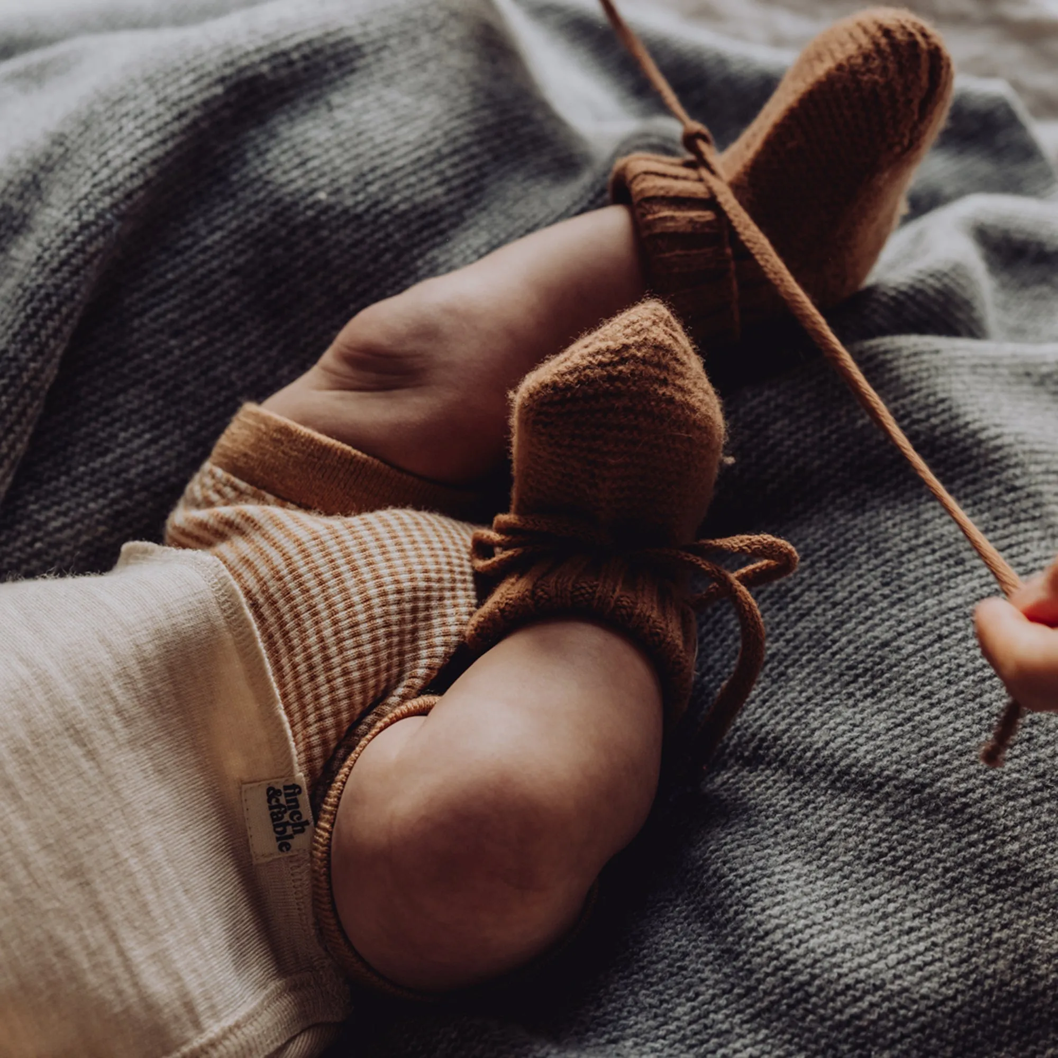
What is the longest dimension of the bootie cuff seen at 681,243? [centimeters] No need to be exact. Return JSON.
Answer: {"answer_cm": 6}
